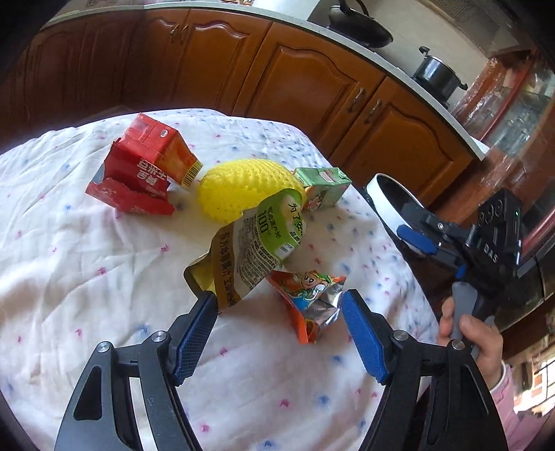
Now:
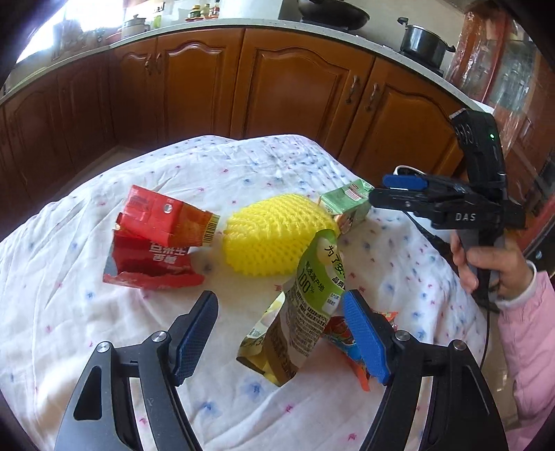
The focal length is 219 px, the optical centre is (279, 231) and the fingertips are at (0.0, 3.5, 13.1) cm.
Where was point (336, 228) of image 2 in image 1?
[303, 195]
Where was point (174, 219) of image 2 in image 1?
[166, 142]
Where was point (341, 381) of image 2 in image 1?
[281, 338]
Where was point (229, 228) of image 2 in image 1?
[209, 173]
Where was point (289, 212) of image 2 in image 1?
[264, 168]
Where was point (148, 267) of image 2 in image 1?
[132, 181]
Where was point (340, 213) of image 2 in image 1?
[310, 185]
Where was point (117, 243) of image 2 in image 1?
[111, 153]
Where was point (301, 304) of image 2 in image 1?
[256, 241]
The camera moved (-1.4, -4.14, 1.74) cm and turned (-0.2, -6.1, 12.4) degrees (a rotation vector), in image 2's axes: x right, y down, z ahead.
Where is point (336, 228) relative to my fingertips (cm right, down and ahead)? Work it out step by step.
Same point in image 1: (303, 195)
Lens distortion: small
Without the rotation = (303, 195) rotated by (0.2, 6.1, -12.4) degrees = (318, 187)
Parallax in y = 187 - 228 = -41 px
Pixels from centre = 187 - 231 = -44 px
Depth = (focal length * move down - pixels from centre * move ahead) / parallax = (219 * (-4.14) - (-44) * 1.74) / (-41) = (-906.66 - (-76.56)) / (-41) = -830.1 / (-41) = 20.2 cm
Right of the camera = (x - centre x) * depth / focal length = (336 - 279) * 20.2 / 219 = 5.3 cm
Down from the camera = (y - centre y) * depth / focal length = (228 - 231) * 20.2 / 219 = -0.3 cm
From the fingertips = (right, down, depth) - fingertips = (5.3, -0.3, 20.2) - (0.0, 3.5, 13.1) = (5.3, -3.8, 7.1) cm
Between the fingers? no
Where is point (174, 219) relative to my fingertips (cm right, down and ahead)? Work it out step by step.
Same point in image 1: (166, 142)
Lens distortion: too large to triangulate
Estimated depth: about 13.4 cm
Right of the camera: about -7.0 cm
Down from the camera: about -0.8 cm
From the fingertips = (right, down, depth) - fingertips = (-7.0, -0.8, 13.4) - (0.0, 3.5, 13.1) = (-7.0, -4.3, 0.3) cm
Between the fingers? no
